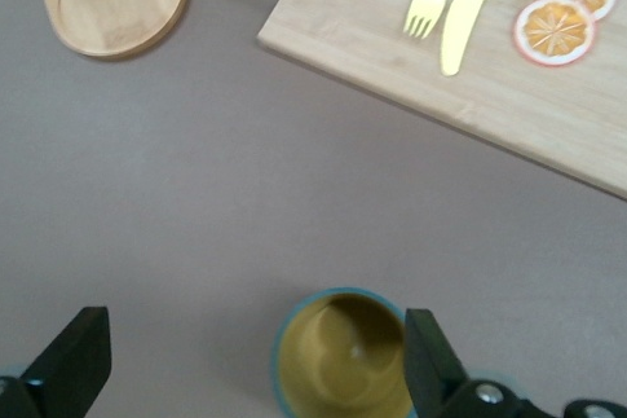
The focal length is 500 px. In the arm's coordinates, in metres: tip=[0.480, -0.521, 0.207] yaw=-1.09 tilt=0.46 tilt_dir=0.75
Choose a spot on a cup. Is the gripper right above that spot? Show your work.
Cup: pixel (340, 388)
Spot straight below the gripper: (316, 335)
Offset right in the picture: about 0.018 m
Offset up in the picture: about -0.032 m
Picture right, in the arm's axes = (cos(yaw), sin(yaw)) = (cos(-1.09), sin(-1.09)) = (0.462, -0.887)
Picture up, in the arm's axes = (-sin(yaw), cos(yaw)) = (0.887, 0.462)
Move = offset right * picture right + offset up * picture up = 0.018 * (0.462, -0.887) + (-0.032) * (0.887, 0.462) = (-0.020, -0.031) m
Target = tip + move = (0.480, -0.521) + (-0.020, -0.031) = (0.460, -0.552) m
Distance to move = sqrt((-0.020)^2 + (-0.031)^2) = 0.037 m
Lined up (within 0.02 m)? 0.037 >= 0.02, so no
